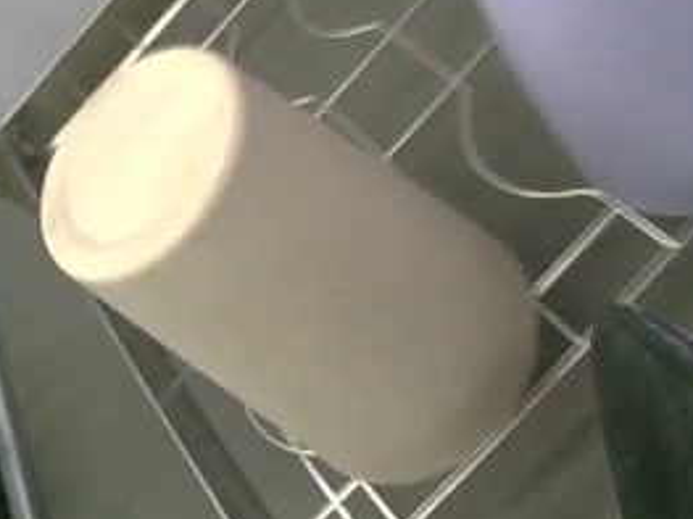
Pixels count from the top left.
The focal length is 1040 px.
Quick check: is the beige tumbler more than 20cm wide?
no
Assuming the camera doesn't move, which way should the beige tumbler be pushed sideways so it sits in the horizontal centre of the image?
right
